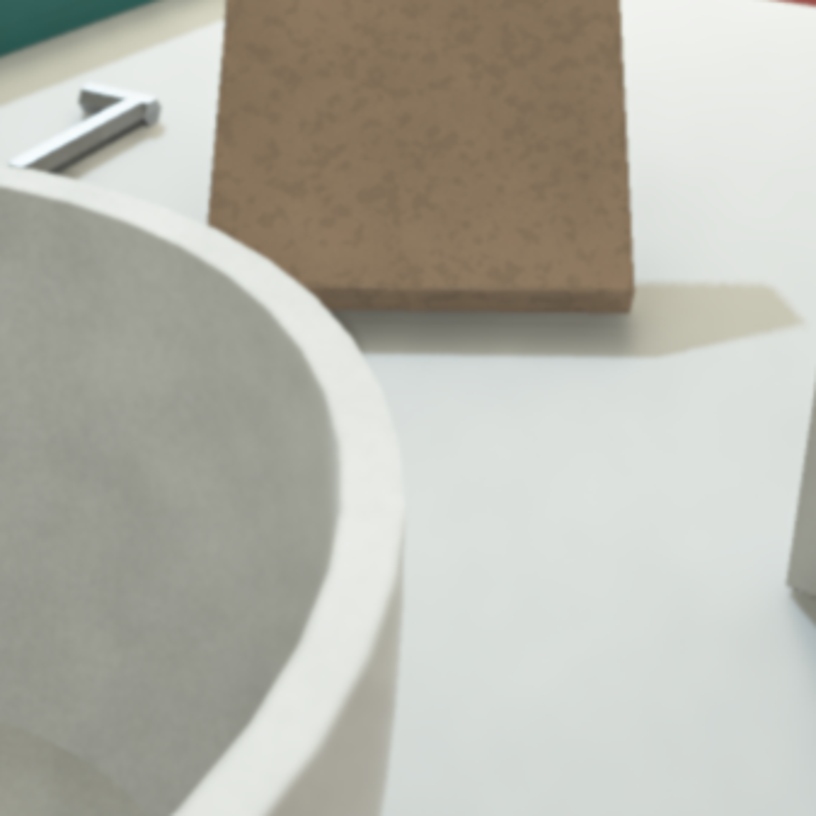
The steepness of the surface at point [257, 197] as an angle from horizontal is 34 degrees.
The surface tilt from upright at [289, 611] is 10 degrees.
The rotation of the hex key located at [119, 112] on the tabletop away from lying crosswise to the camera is 62 degrees.
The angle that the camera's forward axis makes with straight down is 58 degrees.
